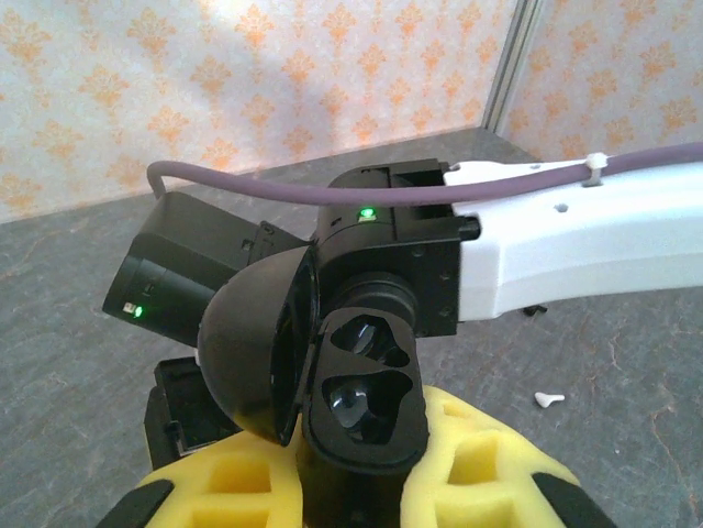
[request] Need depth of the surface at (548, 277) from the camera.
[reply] Roughly 18.2 cm from the viewpoint.
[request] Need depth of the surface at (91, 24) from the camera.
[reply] Roughly 52.0 cm from the viewpoint.
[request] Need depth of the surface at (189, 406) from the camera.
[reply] Roughly 27.1 cm from the viewpoint.
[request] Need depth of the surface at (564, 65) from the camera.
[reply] Roughly 83.0 cm from the viewpoint.
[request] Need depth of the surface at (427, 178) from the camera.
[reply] Roughly 20.9 cm from the viewpoint.
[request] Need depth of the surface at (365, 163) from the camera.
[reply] Roughly 80.0 cm from the viewpoint.
